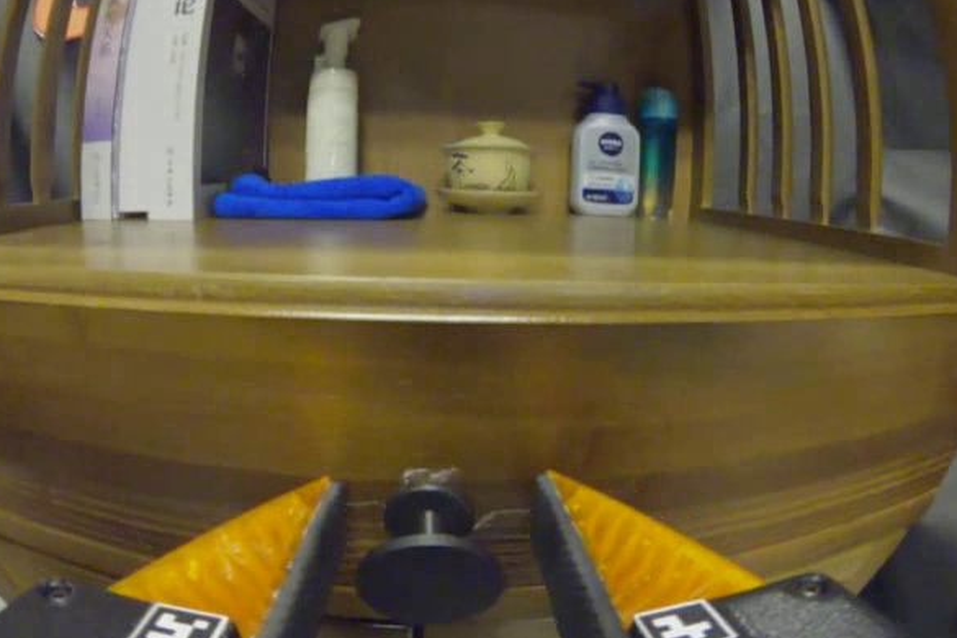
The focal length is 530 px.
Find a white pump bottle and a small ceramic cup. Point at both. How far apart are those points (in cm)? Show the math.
White pump bottle: pixel (334, 84), depth ≈ 41.9 cm
Small ceramic cup: pixel (486, 161), depth ≈ 39.8 cm
Gap across the image ≈ 15.4 cm
Depth gap = 41.9 - 39.8 = 2.1 cm
Distance = √(gap across the image² + depth gap²) = √(15.4² + 2.1²) = 15.5 cm
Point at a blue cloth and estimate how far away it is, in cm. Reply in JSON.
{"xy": [355, 198], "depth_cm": 33.8}
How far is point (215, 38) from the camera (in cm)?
31.7
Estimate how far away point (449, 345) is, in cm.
13.7
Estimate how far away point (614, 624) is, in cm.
6.9
